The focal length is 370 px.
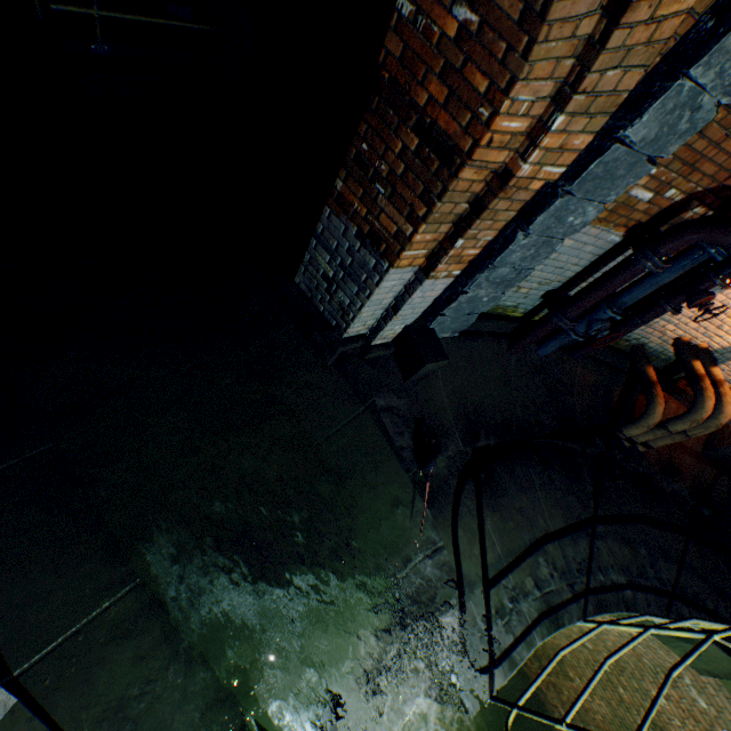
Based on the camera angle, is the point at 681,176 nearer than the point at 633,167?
No

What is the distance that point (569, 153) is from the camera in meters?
2.27

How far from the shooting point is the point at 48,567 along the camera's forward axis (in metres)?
2.44

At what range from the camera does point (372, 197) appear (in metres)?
2.81

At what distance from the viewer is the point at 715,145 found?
9.50 ft

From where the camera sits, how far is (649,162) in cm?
261

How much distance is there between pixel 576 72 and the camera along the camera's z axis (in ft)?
6.03

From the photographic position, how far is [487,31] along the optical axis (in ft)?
5.89

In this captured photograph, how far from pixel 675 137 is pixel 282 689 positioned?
483 centimetres

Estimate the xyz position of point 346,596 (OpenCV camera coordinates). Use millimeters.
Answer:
(-168, 2060, 3256)

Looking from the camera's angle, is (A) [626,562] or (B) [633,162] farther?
(A) [626,562]

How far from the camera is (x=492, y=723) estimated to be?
31.9 ft

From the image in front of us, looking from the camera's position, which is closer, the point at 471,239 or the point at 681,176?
the point at 471,239

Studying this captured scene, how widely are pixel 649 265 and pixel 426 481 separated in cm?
297

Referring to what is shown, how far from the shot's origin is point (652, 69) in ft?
6.90

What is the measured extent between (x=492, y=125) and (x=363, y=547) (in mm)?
3501

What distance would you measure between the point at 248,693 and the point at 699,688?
7.20 m

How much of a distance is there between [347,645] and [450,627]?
3.17 feet

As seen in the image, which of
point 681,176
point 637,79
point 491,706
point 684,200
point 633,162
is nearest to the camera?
point 637,79

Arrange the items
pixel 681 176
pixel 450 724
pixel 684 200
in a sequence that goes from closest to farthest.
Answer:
pixel 681 176, pixel 684 200, pixel 450 724

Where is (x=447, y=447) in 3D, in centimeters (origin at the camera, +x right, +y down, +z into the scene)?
(92, 92, 411)

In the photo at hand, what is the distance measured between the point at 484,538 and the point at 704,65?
4001mm

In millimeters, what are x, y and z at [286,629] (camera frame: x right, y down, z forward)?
(-642, 2138, 2955)
